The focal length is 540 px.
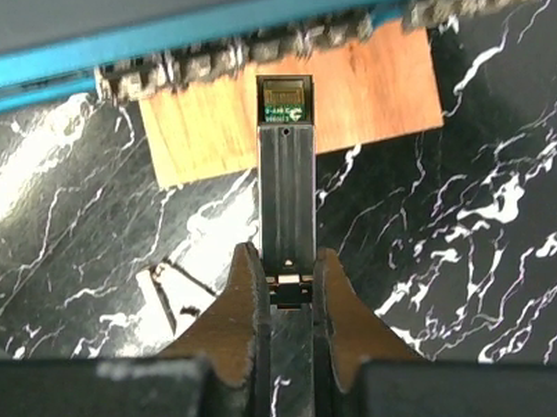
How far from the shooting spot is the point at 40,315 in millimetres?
439

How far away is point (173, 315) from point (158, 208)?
0.085m

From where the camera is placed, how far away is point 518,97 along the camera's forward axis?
1.376 ft

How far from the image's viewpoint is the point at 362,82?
1.329 ft

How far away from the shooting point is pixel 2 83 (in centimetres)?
9.9

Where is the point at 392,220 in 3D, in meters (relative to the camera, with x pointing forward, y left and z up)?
(0.431, -0.091, -0.010)

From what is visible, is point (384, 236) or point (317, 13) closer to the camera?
point (317, 13)

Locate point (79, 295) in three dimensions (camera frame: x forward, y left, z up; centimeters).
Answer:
(43.8, 15.7, -6.9)

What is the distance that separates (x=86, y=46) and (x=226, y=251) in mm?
341

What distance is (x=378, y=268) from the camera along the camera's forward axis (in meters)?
0.436

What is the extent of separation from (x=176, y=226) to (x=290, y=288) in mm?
309

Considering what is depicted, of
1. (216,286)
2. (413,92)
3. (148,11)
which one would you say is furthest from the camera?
(216,286)

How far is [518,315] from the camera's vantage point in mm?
443

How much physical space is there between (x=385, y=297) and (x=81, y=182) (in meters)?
0.257

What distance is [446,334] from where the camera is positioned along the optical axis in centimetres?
44.4

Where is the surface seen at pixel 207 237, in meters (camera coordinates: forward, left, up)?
(0.432, 0.056, -0.023)

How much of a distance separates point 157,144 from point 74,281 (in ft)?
0.425

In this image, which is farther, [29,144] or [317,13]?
[29,144]

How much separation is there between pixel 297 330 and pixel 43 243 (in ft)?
0.694

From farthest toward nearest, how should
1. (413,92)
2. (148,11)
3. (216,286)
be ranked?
(216,286)
(413,92)
(148,11)

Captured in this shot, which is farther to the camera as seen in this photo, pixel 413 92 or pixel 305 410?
pixel 305 410

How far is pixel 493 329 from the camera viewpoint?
1.456 feet

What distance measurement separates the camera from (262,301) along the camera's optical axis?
105mm
